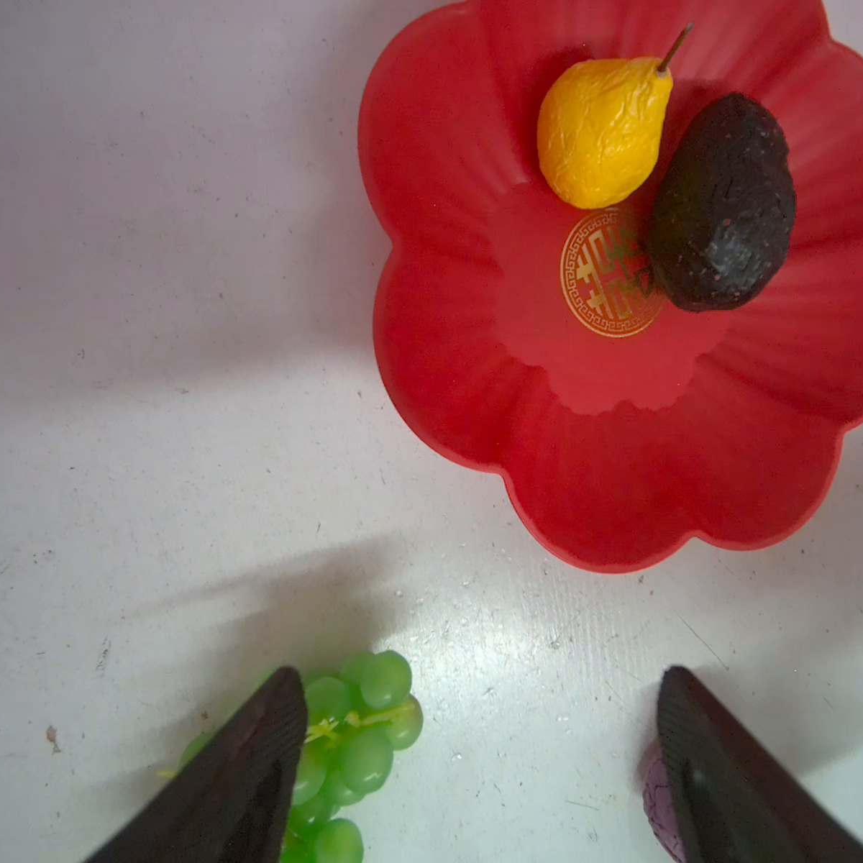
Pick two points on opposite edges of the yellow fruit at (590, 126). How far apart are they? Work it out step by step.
Real span ~ 5.0 cm
Opposite edges: (538, 116), (660, 141)
Span in pixels = sqrt((660 - 538)**2 + (141 - 116)**2) = 125 px
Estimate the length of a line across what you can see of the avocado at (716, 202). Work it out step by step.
Real span ~ 5.6 cm
Opposite edges: (660, 189), (794, 220)
Span in pixels = sqrt((794 - 660)**2 + (220 - 189)**2) = 138 px
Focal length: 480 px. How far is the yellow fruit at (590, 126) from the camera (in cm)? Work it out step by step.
Depth = focal length * real span / span in pixels = 480 * 5.0 / 125 = 19.2 cm
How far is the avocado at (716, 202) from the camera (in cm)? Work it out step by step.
Depth = focal length * real span / span in pixels = 480 * 5.6 / 138 = 19.5 cm
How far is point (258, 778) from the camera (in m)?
0.077
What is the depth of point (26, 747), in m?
0.194
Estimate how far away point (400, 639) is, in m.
0.227
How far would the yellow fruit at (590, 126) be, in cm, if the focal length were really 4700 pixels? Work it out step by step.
Depth = focal length * real span / span in pixels = 4700 * 5.0 / 125 = 188.0 cm
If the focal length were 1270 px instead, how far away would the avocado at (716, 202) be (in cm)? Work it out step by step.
Depth = focal length * real span / span in pixels = 1270 * 5.6 / 138 = 51.5 cm
